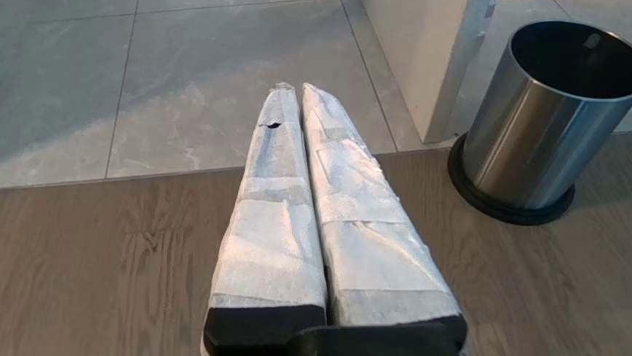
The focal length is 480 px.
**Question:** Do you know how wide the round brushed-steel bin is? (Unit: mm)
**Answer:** 188

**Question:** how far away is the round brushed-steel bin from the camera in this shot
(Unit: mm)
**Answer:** 820

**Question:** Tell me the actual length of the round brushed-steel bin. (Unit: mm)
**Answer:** 362

